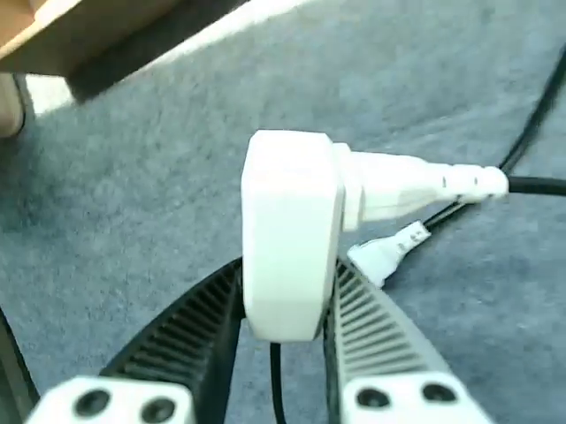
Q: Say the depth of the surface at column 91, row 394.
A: About 7 cm.
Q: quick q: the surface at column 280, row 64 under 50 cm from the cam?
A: Yes.
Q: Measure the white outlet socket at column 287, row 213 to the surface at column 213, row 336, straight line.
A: About 3 cm.
